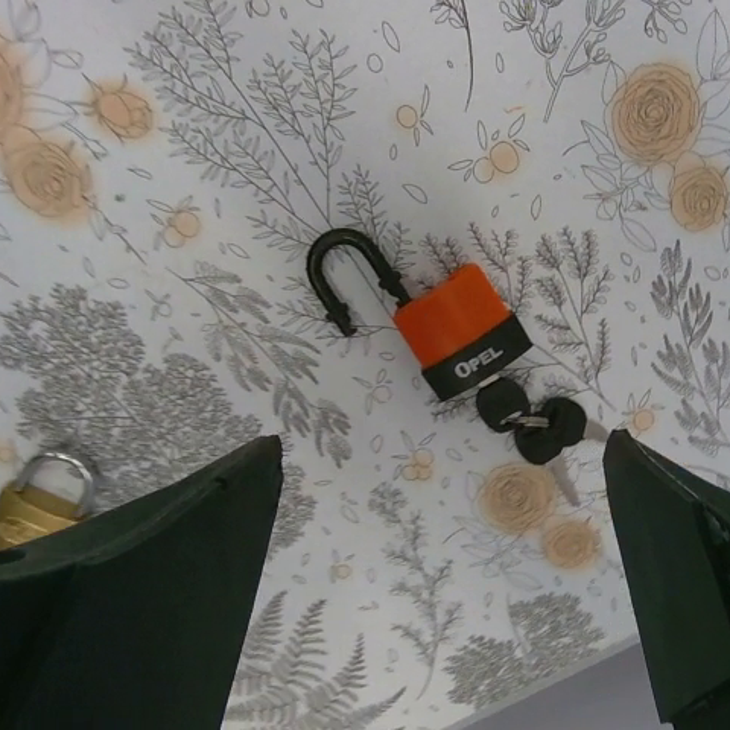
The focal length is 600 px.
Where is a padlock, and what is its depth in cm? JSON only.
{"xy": [28, 513], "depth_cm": 25.6}
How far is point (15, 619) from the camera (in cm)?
5.9
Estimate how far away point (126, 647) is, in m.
0.079
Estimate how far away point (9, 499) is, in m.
0.256
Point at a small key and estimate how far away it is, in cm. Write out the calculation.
Pixel: (501, 402)
Edge pixels: (484, 422), (519, 386)
Apparent size = sqrt((519 - 484)^2 + (422 - 386)^2) = 50 px
Actual size ≈ 2.2 cm
Depth = focal length * actual size / apparent size = 600 * 2.2 / 50 = 26.4 cm
